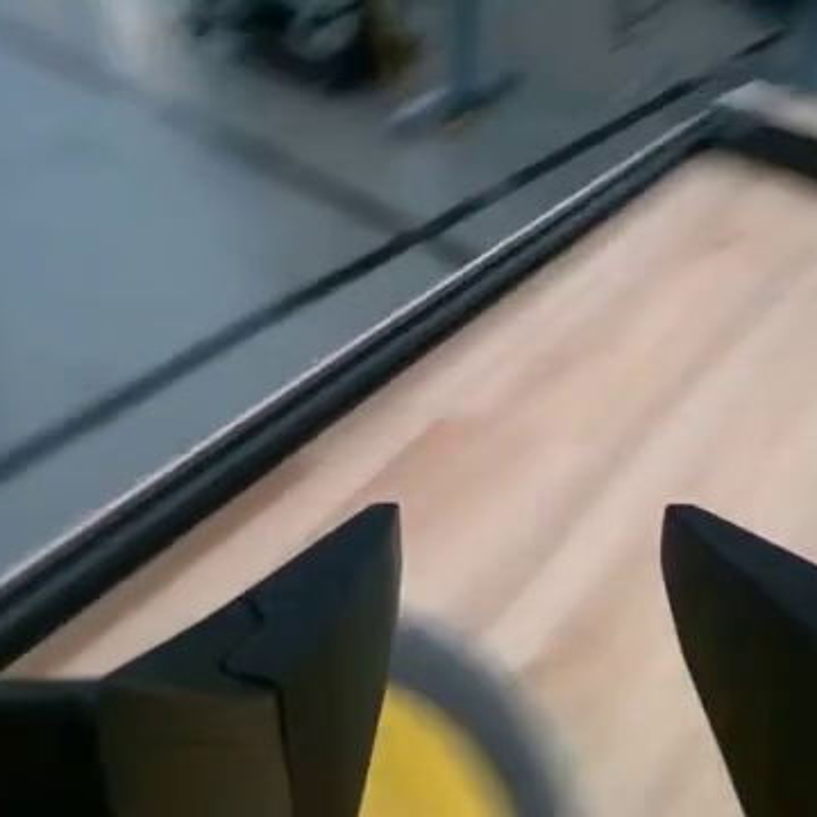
| the yellow bowl at (x=418, y=763) position wrt fingertips (cm; count left and down and forward as positive) | 3, 11, 7 |
